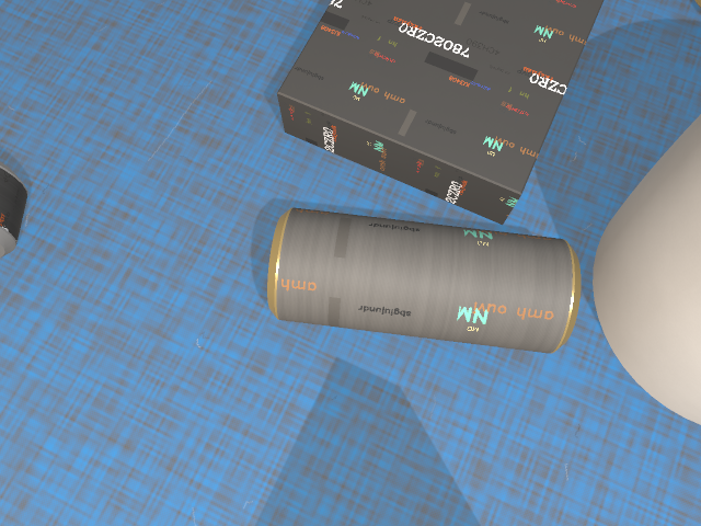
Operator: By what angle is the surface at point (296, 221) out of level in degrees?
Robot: 29 deg
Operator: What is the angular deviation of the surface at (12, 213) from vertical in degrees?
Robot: 6 deg
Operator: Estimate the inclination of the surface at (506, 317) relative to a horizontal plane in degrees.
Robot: 43 deg
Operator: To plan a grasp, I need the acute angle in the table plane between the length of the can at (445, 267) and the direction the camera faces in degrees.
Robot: 82 deg
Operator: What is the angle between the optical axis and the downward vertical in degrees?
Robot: 18 deg
